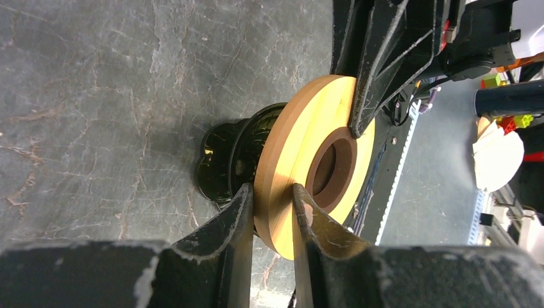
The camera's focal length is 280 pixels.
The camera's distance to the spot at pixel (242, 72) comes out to 0.278 m.
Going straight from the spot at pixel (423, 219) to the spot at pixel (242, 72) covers 0.423 m.
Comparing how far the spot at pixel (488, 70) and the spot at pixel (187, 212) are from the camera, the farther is the spot at pixel (488, 70).
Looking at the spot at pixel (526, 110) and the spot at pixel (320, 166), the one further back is the spot at pixel (526, 110).
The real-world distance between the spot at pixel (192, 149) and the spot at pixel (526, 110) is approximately 0.702 m.
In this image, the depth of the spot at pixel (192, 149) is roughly 0.249 m.
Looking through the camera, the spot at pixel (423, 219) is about 0.500 m away.
